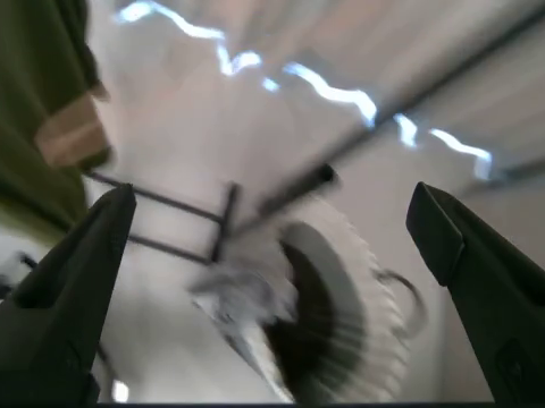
Prompt: How far is point (141, 336) from me, looking through this camera?
[A] 1.01 metres [B] 1.85 metres [C] 3.40 metres
Response: A

Prompt: i need the depth for point (261, 142)
[A] 2.25 metres [B] 1.28 metres
Response: B

Prompt: How far away from the viewer does point (253, 101) sit?
[A] 1.30 metres [B] 0.13 metres [C] 0.60 metres [D] 0.28 metres
Response: A

Prompt: Point (357, 73) is how far from the camera?
[A] 0.60 metres [B] 1.29 metres
Response: B

